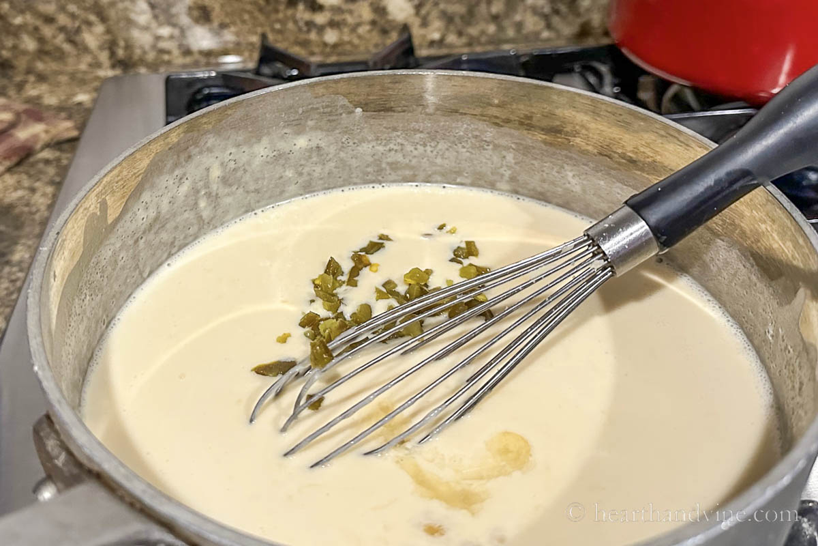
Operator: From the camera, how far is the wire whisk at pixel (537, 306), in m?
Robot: approx. 0.353 meters
